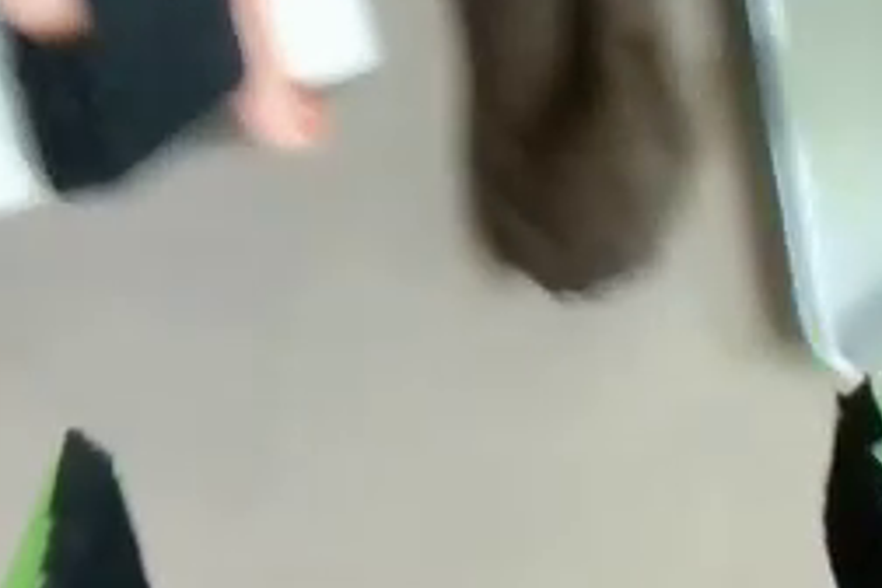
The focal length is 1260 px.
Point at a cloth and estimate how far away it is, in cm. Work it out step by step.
Pixel: (568, 57)
Edges: (465, 77), (670, 48)
Apparent size = √((670 − 465)² + (77 − 48)²) = 207 px
True size ≈ 8.0 cm
Distance = focal length × true size / apparent size = 1260 × 8.0 / 207 = 48.7 cm
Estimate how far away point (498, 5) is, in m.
0.450
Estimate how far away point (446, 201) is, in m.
0.447
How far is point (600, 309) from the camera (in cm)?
50.3
